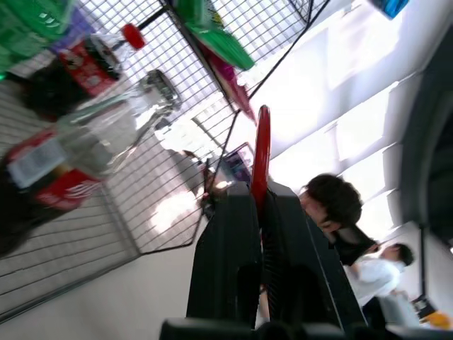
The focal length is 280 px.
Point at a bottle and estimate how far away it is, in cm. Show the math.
Pixel: (52, 171)
Opposite edges: (55, 123), (98, 187)
Size in pixels = sqrt((98 - 55)^2 + (187 - 123)^2) = 77 px
Actual size: about 4.9 cm
Distance = focal length * actual size / size in pixels = 280 * 4.9 / 77 = 17.8 cm
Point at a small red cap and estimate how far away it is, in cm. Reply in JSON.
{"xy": [129, 31], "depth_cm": 32.2}
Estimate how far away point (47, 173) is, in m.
0.166
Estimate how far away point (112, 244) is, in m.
0.302
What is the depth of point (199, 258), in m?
0.067
